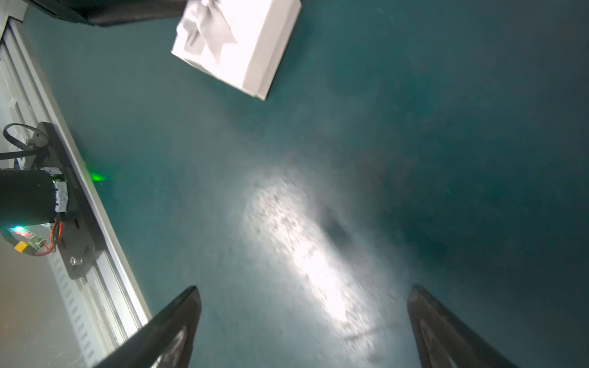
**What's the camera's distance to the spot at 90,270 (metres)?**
0.265m.

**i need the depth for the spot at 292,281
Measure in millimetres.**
161mm.

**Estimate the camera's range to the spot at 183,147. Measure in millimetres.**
206mm.

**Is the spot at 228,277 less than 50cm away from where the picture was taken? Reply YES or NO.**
YES.

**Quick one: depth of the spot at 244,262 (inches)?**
7.0in.

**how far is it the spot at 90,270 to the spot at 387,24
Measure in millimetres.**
387mm.

